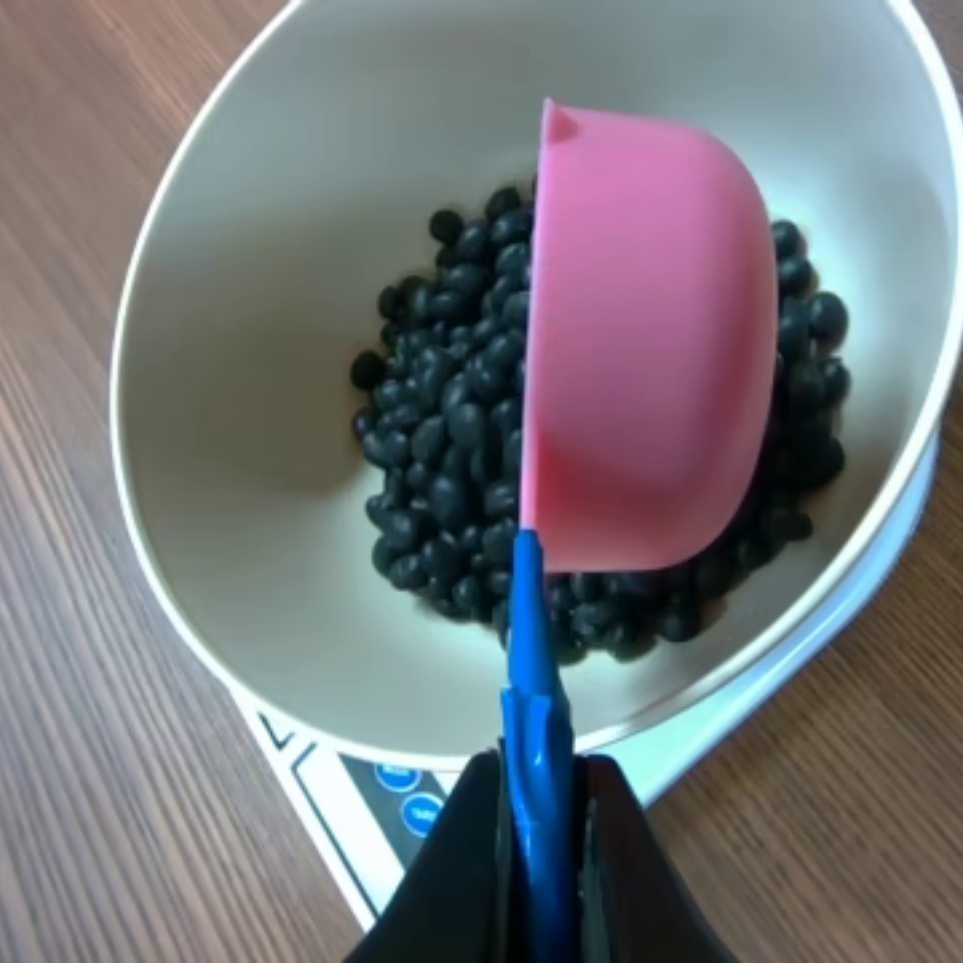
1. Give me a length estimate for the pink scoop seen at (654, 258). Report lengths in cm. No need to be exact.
Approximately 7 centimeters
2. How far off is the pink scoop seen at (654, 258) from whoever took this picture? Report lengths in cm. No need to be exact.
Approximately 12 centimeters
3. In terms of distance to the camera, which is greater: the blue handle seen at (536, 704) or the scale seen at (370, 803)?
The scale
